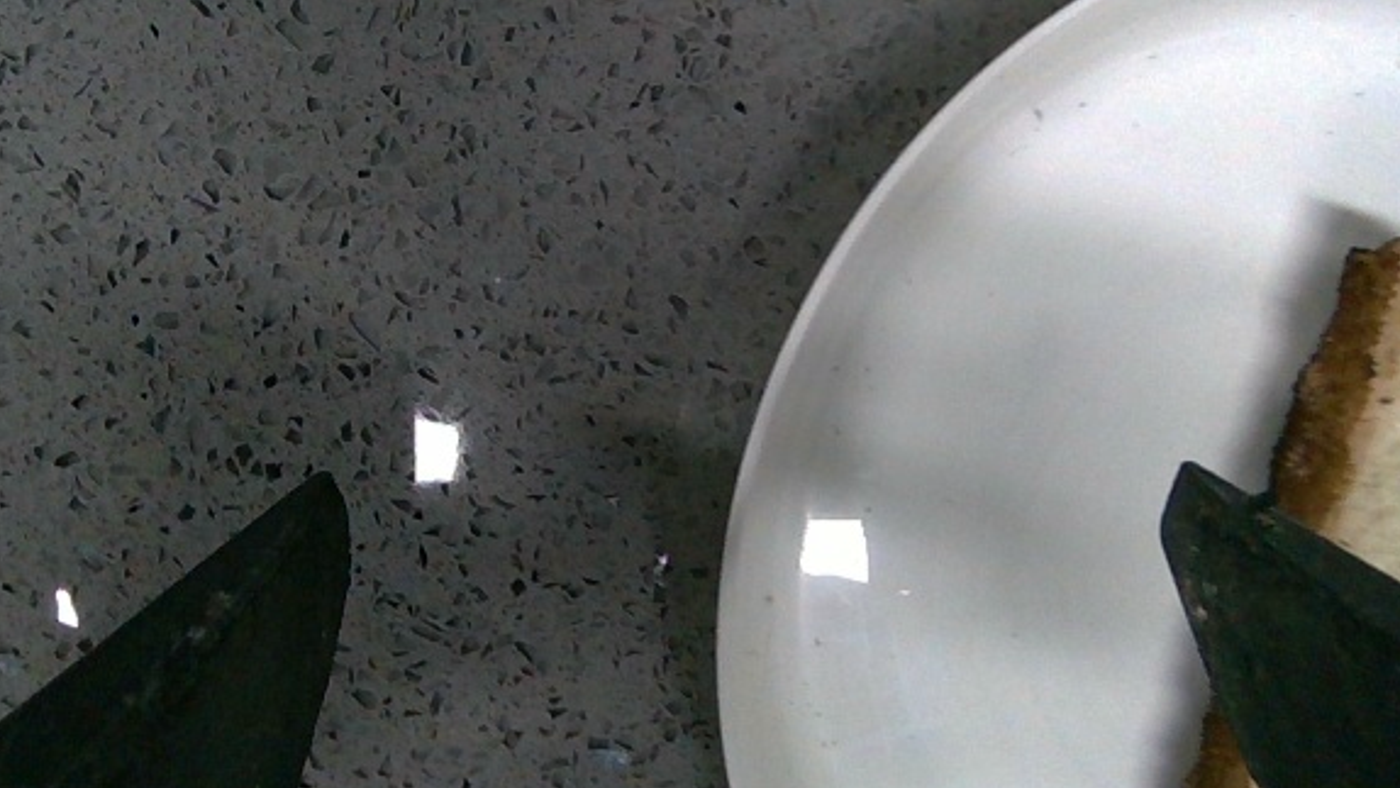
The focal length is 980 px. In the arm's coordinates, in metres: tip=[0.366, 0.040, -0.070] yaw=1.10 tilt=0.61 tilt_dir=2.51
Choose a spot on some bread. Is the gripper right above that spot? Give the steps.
Bread: at (1354, 450)
Spot straight below the gripper: (700, 478)
Offset right in the picture: about 0.087 m
Offset up in the picture: about 0.006 m
Picture right, in the arm's axes = (cos(yaw), sin(yaw)) = (cos(1.10), sin(1.10)) = (0.454, 0.891)
Picture up, in the arm's axes = (-sin(yaw), cos(yaw)) = (-0.891, 0.454)
Move = offset right * picture right + offset up * picture up = 0.087 * (0.454, 0.891) + 0.006 * (-0.891, 0.454) = (0.034, 0.080) m
Target = tip + move = (0.366, 0.040) + (0.034, 0.080) = (0.400, 0.120) m
Length of the move = sqrt(0.034^2 + 0.080^2) = 0.087 m
Lined up (within 0.02 m)? 0.087 >= 0.02, so no
